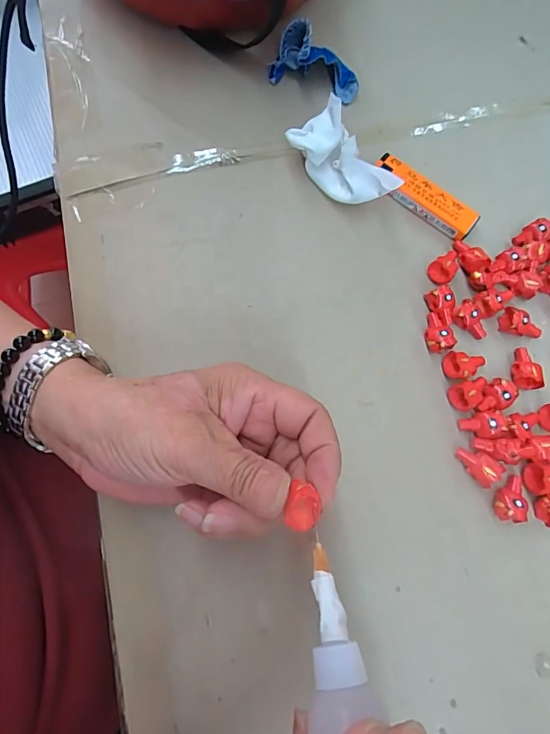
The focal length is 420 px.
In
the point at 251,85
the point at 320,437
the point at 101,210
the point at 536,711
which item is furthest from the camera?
the point at 251,85

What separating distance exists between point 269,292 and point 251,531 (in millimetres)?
147

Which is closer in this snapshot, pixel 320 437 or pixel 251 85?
pixel 320 437

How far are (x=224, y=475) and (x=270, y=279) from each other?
0.14 m

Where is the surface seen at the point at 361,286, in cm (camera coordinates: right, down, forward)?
(5.9, -5.5, 27.9)

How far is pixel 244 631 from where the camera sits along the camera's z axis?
23.1cm

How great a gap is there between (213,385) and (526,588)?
0.679 ft

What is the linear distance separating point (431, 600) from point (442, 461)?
7.4 centimetres

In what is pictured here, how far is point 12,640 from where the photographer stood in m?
0.22

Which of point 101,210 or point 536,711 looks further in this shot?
point 101,210

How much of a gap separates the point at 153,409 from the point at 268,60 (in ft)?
0.98

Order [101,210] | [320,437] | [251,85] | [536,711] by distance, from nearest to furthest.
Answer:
[320,437], [536,711], [101,210], [251,85]

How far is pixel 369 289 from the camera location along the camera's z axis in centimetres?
27.8

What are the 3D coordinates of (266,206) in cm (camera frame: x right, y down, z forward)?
(-0.6, -11.6, 29.0)

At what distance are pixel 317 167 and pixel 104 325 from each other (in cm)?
18.3

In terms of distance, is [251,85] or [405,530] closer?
[405,530]

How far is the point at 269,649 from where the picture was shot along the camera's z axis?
8.98 inches

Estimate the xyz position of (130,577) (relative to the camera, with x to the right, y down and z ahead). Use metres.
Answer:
(-0.081, 0.116, 0.243)

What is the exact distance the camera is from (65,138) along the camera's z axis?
303 mm

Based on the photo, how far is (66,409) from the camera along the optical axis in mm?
191

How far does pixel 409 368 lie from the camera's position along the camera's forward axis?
268 millimetres

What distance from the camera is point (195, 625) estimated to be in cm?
23.2

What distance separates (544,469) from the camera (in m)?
0.25
